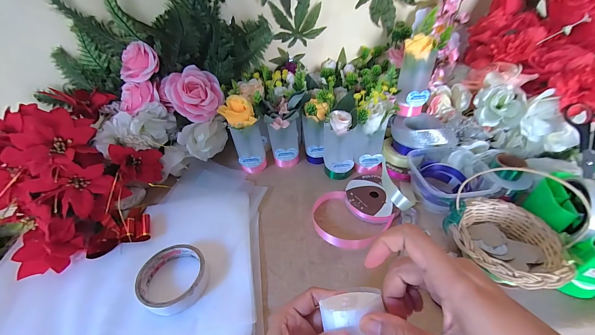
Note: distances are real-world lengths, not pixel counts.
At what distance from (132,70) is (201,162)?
0.204 metres

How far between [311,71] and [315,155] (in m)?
0.199

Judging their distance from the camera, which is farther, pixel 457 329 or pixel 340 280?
pixel 340 280

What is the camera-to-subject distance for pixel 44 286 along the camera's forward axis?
360mm

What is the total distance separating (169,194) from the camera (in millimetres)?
476

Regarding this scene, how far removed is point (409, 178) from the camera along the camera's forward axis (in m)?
0.479

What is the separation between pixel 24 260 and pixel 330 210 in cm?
45.6

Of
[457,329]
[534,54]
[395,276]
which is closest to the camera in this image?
[457,329]

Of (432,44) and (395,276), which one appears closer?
(395,276)

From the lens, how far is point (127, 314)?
0.325 m

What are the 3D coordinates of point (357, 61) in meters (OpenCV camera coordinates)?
(0.131, -0.233, 0.566)

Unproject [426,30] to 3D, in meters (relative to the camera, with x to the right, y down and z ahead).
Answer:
(0.226, -0.239, 0.452)

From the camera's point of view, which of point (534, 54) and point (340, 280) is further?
point (534, 54)

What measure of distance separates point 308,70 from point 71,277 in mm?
554

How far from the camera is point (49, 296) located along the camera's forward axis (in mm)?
350

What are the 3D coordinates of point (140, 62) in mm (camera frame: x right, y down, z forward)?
(-279, -186, 458)

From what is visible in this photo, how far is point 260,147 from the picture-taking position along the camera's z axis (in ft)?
1.717

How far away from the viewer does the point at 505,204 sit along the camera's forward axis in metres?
0.378

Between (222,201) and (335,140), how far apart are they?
0.756 ft

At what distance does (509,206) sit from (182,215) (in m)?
0.508

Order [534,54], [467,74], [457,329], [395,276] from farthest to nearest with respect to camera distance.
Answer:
1. [467,74]
2. [534,54]
3. [395,276]
4. [457,329]

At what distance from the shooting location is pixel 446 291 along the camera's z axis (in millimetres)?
160

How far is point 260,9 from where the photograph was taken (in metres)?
0.491
